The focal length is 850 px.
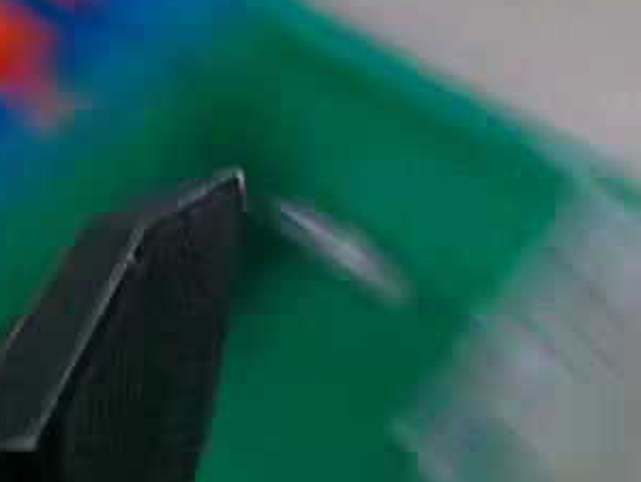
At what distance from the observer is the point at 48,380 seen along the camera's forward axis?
0.205 feet

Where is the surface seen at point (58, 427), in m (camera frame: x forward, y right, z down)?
(0.061, -0.017, 0.012)

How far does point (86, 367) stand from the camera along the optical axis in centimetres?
6.4

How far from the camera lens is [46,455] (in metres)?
0.06

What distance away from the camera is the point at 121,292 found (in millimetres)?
69

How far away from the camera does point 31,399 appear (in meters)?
0.06

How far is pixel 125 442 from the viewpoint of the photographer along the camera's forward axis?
70 mm

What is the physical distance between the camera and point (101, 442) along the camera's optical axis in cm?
6.7

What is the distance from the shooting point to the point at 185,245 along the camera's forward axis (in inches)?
3.30

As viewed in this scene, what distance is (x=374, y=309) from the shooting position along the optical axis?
0.763 feet
